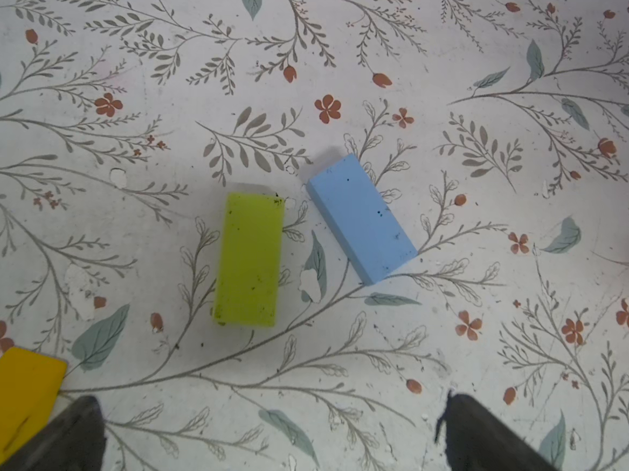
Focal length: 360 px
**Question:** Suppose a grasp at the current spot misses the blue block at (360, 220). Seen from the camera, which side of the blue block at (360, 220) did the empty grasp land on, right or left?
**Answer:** left

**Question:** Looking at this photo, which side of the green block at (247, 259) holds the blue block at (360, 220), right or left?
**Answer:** right

